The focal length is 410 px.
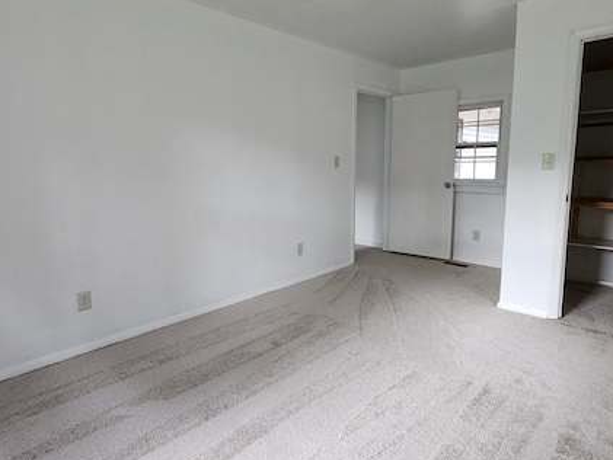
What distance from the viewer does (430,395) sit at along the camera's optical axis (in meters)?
2.04

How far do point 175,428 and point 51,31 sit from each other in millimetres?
2124

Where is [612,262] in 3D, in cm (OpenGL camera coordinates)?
(279, -29, -378)

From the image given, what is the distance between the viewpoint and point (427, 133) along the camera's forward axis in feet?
15.4

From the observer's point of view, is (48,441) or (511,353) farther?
(511,353)

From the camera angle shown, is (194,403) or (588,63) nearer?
(194,403)

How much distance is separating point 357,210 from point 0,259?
4571 millimetres

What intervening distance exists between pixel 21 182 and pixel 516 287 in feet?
10.9

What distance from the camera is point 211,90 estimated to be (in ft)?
9.69

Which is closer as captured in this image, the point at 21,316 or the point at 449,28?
the point at 21,316

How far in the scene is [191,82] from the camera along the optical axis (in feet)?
9.27

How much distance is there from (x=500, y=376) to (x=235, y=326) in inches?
65.5

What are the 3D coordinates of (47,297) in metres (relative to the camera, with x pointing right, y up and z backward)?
(-1.45, -0.38, -2.29)

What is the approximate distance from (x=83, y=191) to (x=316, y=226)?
2.20 metres

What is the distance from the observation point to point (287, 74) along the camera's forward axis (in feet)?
11.6

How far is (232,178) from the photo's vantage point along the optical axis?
318 centimetres

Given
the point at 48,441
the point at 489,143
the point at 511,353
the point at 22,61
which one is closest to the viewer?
the point at 48,441

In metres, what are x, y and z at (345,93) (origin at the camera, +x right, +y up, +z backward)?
(0.40, 1.39, -4.15)

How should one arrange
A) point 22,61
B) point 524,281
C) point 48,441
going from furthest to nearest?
point 524,281 → point 22,61 → point 48,441

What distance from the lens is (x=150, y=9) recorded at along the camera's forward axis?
2.57 metres

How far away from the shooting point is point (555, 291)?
116 inches

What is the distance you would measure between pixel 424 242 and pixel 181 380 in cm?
347

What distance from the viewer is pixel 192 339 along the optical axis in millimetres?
2648
